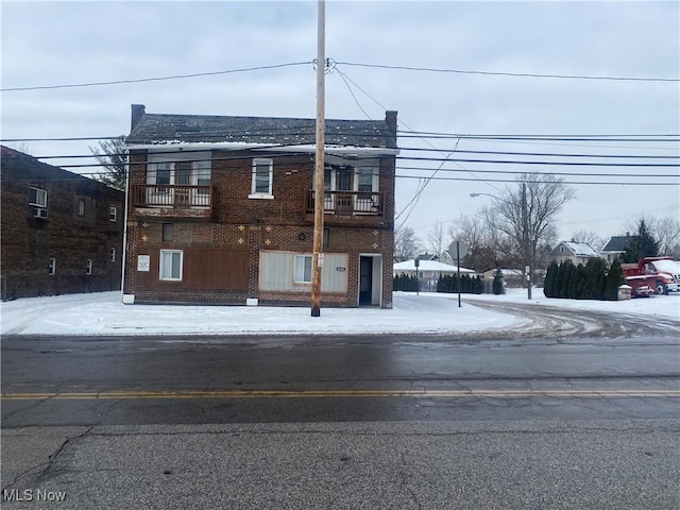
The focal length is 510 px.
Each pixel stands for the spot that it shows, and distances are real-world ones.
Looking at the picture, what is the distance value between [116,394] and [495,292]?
4332 cm

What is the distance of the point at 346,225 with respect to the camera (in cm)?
2130

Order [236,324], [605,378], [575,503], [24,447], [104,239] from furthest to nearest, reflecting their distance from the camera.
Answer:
[104,239]
[236,324]
[605,378]
[24,447]
[575,503]

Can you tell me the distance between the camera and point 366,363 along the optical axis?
9.16 m

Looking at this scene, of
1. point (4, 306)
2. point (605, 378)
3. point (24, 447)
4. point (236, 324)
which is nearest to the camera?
point (24, 447)

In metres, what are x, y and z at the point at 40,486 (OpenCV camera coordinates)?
(-2.35, 1.81, 4.02)

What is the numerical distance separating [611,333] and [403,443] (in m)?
12.2

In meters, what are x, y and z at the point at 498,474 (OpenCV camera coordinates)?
(1.31, 1.80, 4.21)

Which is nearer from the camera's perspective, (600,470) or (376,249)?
(600,470)

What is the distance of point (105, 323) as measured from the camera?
1566cm

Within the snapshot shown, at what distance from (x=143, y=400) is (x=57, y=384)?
1.92 metres

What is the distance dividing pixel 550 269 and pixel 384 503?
118 feet

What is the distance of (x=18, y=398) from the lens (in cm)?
663

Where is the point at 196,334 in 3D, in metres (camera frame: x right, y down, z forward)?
(-3.95, 2.17, 14.05)

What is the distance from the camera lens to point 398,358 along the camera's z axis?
32.2 ft

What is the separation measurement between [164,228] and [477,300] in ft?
72.5

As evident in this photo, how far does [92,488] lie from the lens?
3.98 meters

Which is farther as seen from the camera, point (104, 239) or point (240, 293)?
point (104, 239)

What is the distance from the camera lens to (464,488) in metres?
3.96

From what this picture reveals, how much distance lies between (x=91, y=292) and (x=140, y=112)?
37.9 ft

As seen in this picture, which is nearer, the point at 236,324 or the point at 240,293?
the point at 236,324

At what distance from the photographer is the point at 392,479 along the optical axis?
4102 mm

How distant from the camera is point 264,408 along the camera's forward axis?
20.1ft
